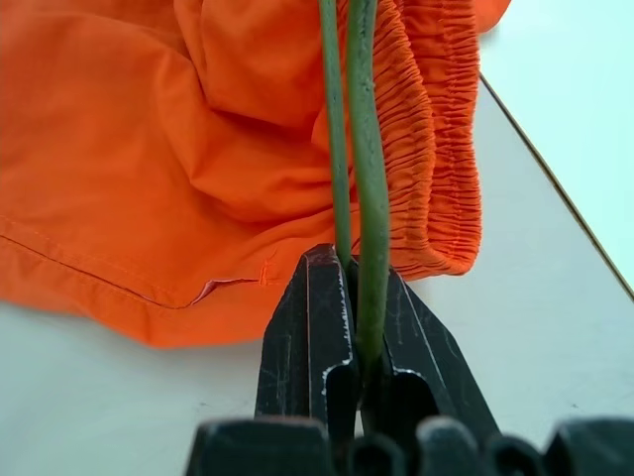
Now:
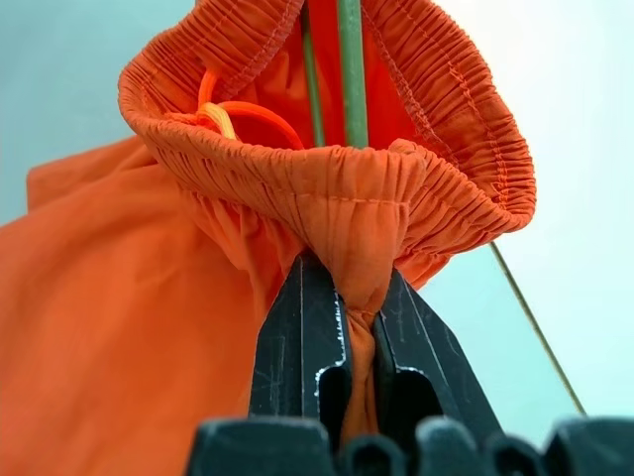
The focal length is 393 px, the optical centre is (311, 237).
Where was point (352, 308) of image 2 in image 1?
moved
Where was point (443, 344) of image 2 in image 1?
on the gripper
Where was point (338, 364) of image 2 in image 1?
on the gripper
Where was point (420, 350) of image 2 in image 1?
on the gripper
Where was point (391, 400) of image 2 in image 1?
on the gripper
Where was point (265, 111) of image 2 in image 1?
out of view
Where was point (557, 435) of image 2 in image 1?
on the gripper
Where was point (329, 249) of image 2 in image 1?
moved
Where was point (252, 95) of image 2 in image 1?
out of view
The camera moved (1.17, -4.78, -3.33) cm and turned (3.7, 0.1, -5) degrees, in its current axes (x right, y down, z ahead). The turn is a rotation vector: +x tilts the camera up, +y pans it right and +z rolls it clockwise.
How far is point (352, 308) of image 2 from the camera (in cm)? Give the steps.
Same point in image 1: it moved, so can't triangulate
Depth ≈ 6.9 cm
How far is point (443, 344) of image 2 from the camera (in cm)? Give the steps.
Same point in image 1: it moves with the camera, so can't triangulate
Depth ≈ 6.4 cm
